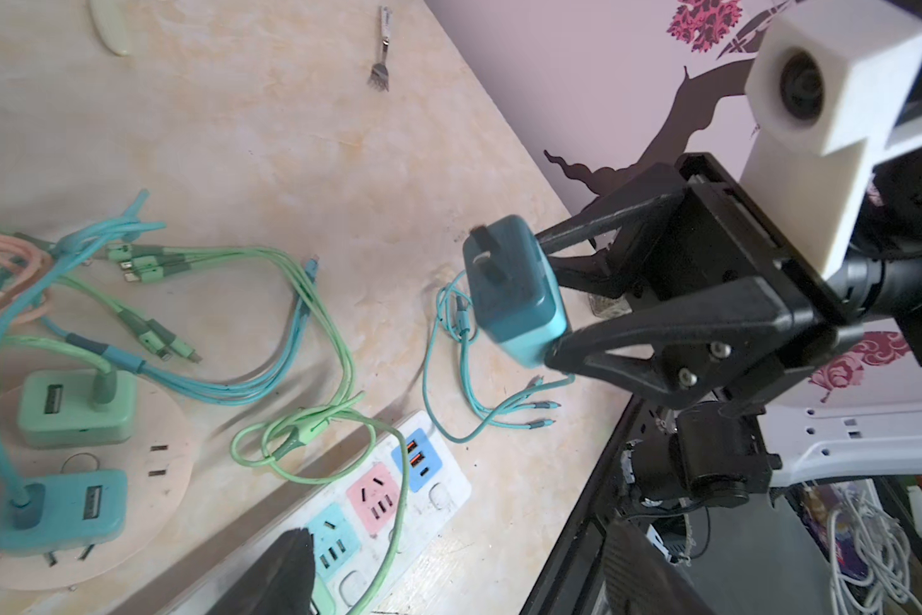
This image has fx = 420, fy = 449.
- Under the rule 'ignore the white power strip seen at <435, 495> unless it is the nearer of it and the round wooden socket disc seen at <60, 561> to the lens', is the white power strip seen at <435, 495> ignored?
A. no B. yes
- B. yes
- Which arrow key, right or left, moves a cursor on this image from the round wooden socket disc seen at <60, 561> toward the white power strip seen at <435, 495>?
A. right B. left
- A. right
- After turning the image 90 degrees counterclockwise, is the round wooden socket disc seen at <60, 561> below or above the white power strip seen at <435, 495>?
A. above B. below
- B. below
- Suppose a laser rangefinder on the camera measures both. Which reflection returns sooner, the white power strip seen at <435, 495> or the round wooden socket disc seen at <60, 561>?
A. the round wooden socket disc B. the white power strip
- A. the round wooden socket disc
